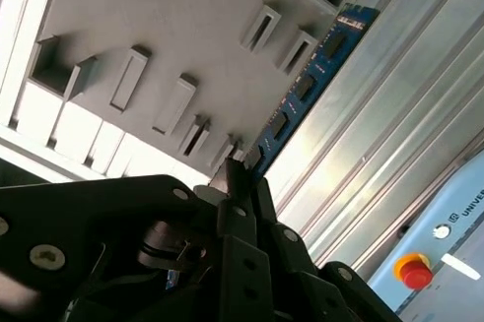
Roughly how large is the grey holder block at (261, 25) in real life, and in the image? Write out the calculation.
Physical size ~ 3.9 cm
Edges: (248, 48), (272, 9)
Size in the image = sqrt((272 - 248)**2 + (48 - 9)**2) = 46 px
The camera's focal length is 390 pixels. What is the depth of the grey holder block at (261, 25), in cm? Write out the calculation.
Distance from the camera = focal length * physical size / size in the image = 390 * 3.9 / 46 = 33.1 cm
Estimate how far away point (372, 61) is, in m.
0.34
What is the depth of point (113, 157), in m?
0.40
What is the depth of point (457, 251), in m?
0.40
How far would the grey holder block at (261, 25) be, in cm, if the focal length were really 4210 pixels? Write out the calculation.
Distance from the camera = focal length * physical size / size in the image = 4210 * 3.9 / 46 = 356.9 cm
